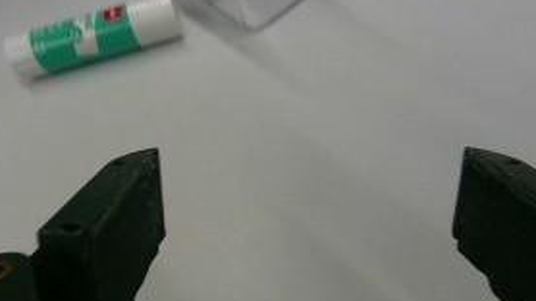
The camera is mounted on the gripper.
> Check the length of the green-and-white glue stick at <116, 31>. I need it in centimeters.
Around 9.5cm, longest side.
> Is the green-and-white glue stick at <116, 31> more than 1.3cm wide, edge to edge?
Yes.
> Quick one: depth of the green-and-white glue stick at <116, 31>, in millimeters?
Its depth is about 232mm.
